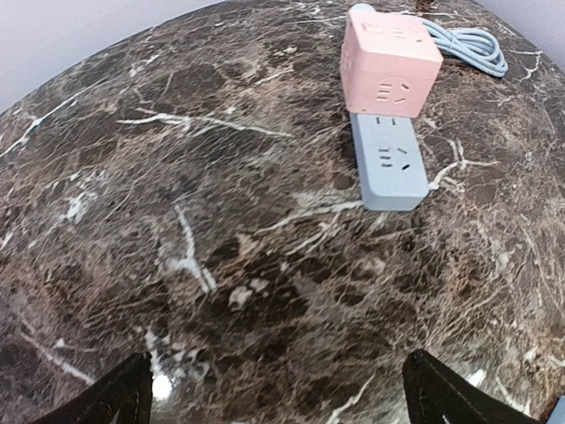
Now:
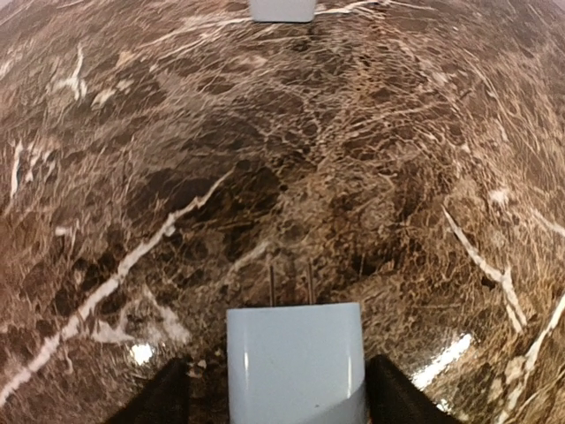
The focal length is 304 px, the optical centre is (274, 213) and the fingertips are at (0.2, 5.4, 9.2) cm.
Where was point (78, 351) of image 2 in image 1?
out of view
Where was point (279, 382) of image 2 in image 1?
out of view
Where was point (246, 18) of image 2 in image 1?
[357, 201]
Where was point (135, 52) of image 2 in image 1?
[256, 239]
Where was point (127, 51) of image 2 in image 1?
[246, 235]
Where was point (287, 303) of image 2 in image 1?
out of view
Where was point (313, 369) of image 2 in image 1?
out of view
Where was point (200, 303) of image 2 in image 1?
out of view
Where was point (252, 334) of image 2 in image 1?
out of view
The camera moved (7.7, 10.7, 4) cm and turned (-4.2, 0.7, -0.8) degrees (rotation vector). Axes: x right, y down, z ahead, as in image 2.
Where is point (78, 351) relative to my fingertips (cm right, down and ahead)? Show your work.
Same point in image 1: out of view, so can't triangulate
Depth by eye ≈ 10.1 cm
Right of the camera ≈ -8.4 cm
Down from the camera ≈ 5.9 cm
Offset = (right, down, depth) - fingertips = (-8.4, 5.9, 10.1) - (0.2, 5.4, 9.2) = (-8.6, 0.5, 0.9) cm
Is that point where the fingertips would close? no
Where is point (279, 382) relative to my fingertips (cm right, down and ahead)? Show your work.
Same point in image 1: out of view, so can't triangulate
Depth by eye ≈ 7.5 cm
Right of the camera ≈ 0.1 cm
Down from the camera ≈ 4.7 cm
Offset = (right, down, depth) - fingertips = (0.1, 4.7, 7.5) - (0.2, 5.4, 9.2) = (-0.1, -0.7, -1.7) cm
Is that point where the fingertips would close? maybe
